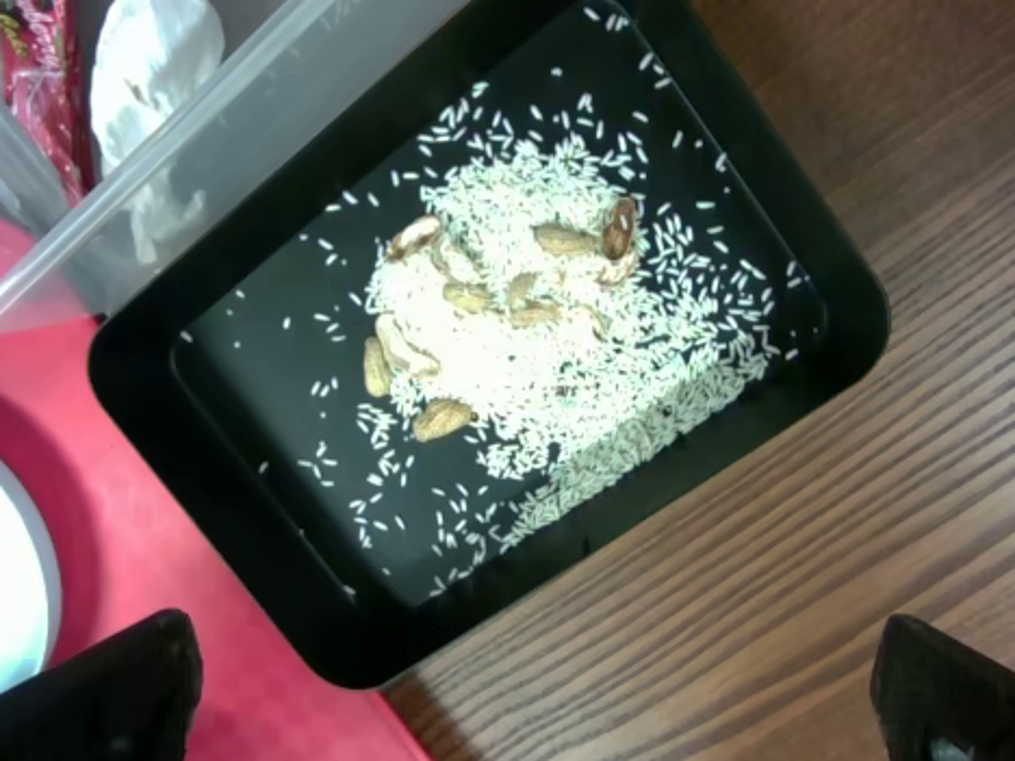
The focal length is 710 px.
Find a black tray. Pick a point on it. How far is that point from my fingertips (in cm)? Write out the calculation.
Where the fingertips would meet: at (534, 647), depth ≈ 9.5 cm
Black tray: at (207, 402), depth ≈ 31.9 cm
Ahead = object depth - fingertip depth = 31.9 - 9.5 = 22.4 cm
Right of the fingertips ≈ -14.9 cm
Down from the fingertips ≈ -2.9 cm
Total distance = sqrt(ahead^2 + right^2 + down^2) = sqrt(22.4^2 + (-14.9)^2 + (-2.9)^2) = 27.1 cm
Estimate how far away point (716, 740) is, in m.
0.323
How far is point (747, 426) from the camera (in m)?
0.282
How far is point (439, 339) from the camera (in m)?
0.299
